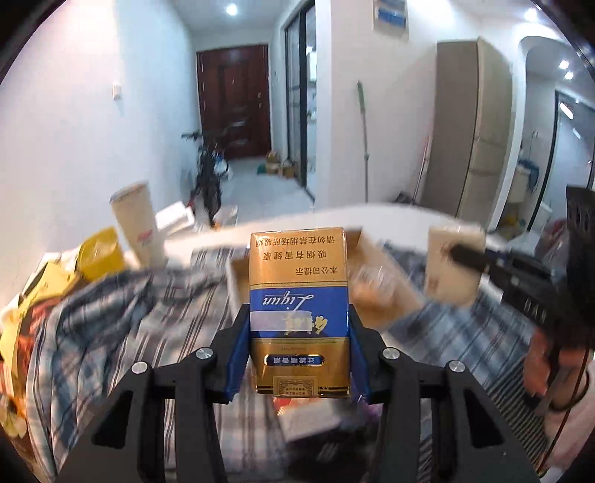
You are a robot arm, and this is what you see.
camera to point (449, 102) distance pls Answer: The depth is 118.2 cm.
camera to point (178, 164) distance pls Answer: The depth is 196.9 cm.
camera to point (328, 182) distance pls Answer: The depth is 159.3 cm.
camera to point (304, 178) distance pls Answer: The depth is 264.4 cm.
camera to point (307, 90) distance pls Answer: The depth is 196.1 cm.
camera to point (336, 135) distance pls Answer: The depth is 137.7 cm.
